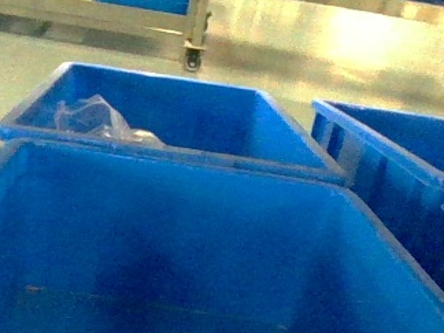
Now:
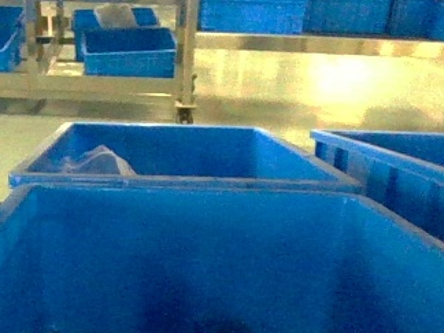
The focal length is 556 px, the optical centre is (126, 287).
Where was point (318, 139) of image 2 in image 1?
[319, 110]
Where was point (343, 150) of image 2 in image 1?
[340, 127]
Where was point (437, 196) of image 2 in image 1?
[420, 195]
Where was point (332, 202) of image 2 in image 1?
[316, 192]
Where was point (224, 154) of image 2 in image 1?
[223, 114]
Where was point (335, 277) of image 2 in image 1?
[308, 265]
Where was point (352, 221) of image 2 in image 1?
[333, 213]
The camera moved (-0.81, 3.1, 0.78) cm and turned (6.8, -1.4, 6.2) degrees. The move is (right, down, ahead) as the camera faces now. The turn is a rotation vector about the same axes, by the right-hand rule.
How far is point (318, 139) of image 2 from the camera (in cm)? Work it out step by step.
Match in image 1: (319, 110)
Lens distortion: small
Without the rotation = (319, 110) rotated by (-6.8, 1.4, -6.2) degrees = (312, 159)
Disparity in y = 159 - 139 = 20 px
Pixels from centre = 159 - 287 = -128 px
Depth = (focal length × move down - pixels from centre × move ahead) / disparity = (556 × 3.1 - (-128) × 0.78) / 20 = (1723.6 - (-99.84)) / 20 = 1823.44 / 20 = 91.2 cm
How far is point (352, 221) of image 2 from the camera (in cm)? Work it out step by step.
Match in image 1: (333, 213)
Lens distortion: small
Without the rotation = (333, 213) rotated by (-6.8, 1.4, -6.2) degrees = (341, 256)
Disparity in y = 256 - 221 = 35 px
Pixels from centre = 256 - 287 = -31 px
Depth = (focal length × move down - pixels from centre × move ahead) / disparity = (556 × 3.1 - (-31) × 0.78) / 35 = (1723.6 - (-24.18)) / 35 = 1747.78 / 35 = 49.9 cm
